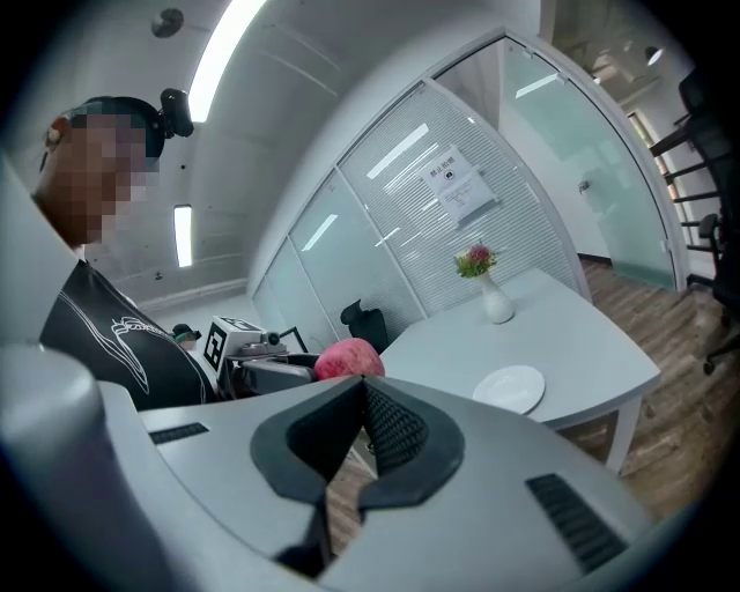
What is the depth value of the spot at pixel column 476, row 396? About 319 mm.
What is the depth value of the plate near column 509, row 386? About 283 mm.
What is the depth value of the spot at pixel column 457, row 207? About 1041 mm.
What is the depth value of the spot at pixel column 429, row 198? About 1132 mm.
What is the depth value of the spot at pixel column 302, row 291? About 2240 mm.
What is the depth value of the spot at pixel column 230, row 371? About 166 mm.
